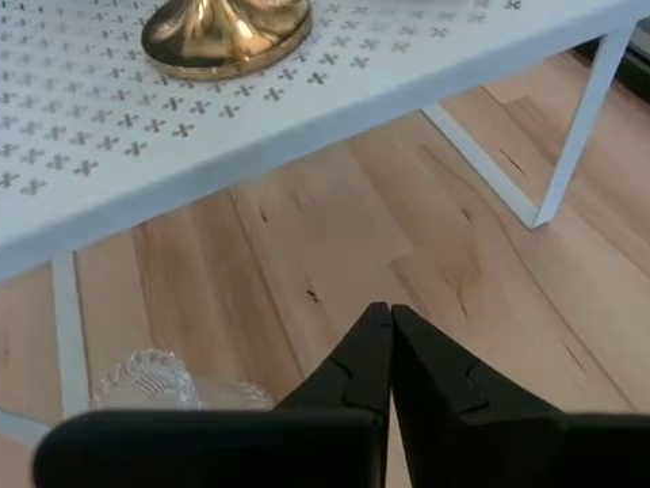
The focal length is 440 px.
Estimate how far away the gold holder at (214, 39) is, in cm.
16.5
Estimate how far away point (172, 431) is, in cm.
3.4
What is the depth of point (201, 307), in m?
0.28
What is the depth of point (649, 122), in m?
0.33
